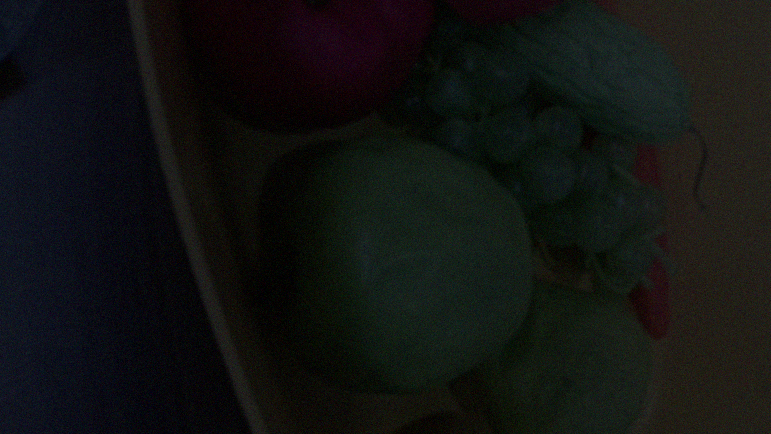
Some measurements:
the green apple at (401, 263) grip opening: 0.062 m
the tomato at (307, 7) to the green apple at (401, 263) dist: 0.069 m
